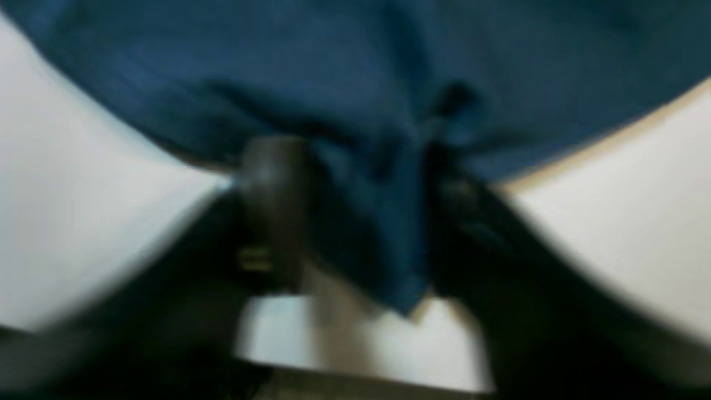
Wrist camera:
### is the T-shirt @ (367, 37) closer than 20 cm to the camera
yes

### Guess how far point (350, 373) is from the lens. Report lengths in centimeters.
11.3 cm

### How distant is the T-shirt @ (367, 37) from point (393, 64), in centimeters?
1.0 cm

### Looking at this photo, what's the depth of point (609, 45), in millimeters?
106 mm

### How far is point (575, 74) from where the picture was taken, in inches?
4.1 in

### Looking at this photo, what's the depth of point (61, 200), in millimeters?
107 mm

